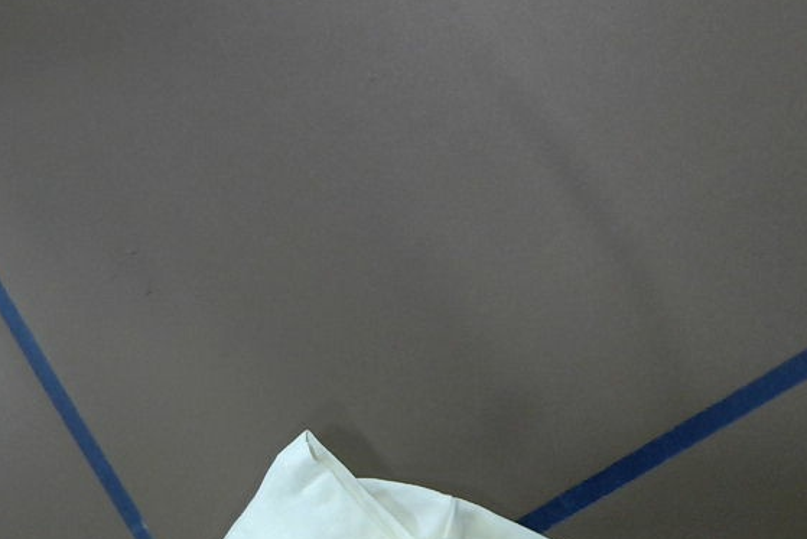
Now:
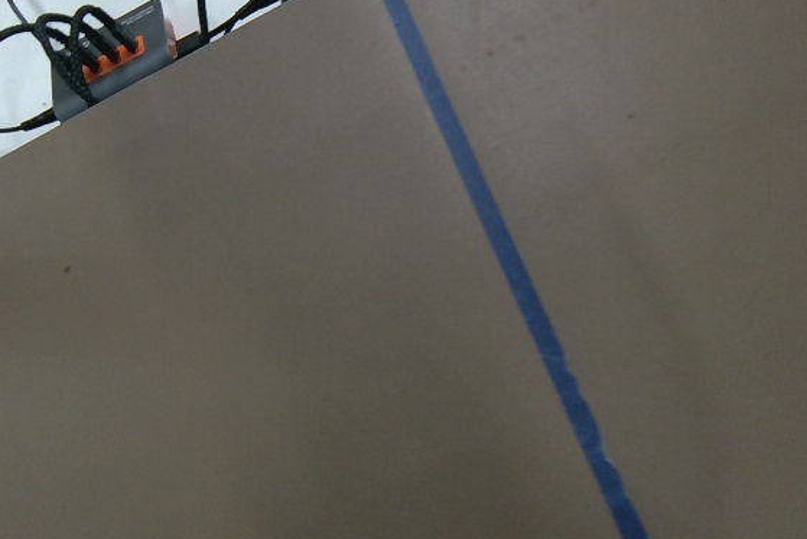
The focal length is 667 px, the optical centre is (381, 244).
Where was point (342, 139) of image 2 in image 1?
out of view
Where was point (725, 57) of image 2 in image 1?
out of view
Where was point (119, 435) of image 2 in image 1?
[273, 88]
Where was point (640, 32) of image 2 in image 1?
out of view
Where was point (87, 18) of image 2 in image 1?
out of view
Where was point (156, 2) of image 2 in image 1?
out of view
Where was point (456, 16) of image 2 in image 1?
out of view
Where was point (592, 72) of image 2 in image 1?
out of view
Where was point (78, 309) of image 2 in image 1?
out of view
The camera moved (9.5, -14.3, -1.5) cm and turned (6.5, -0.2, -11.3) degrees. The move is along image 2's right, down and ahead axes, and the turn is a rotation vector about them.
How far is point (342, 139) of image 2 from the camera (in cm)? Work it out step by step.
Match in image 1: out of view, so can't triangulate
Estimated depth: about 33.4 cm
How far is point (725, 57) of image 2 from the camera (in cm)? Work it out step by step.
Match in image 1: out of view, so can't triangulate
Estimated depth: about 30.0 cm
